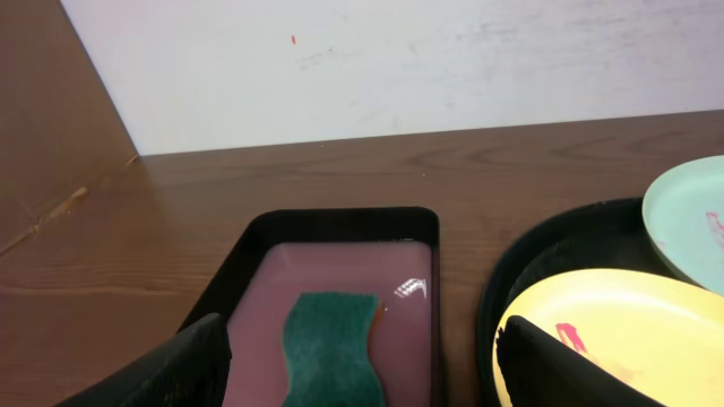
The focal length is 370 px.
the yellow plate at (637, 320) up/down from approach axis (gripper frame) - 116 millimetres down
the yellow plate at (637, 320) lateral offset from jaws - 194 millimetres to the right
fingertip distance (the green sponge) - 179 millimetres
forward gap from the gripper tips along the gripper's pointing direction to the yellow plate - 125 millimetres
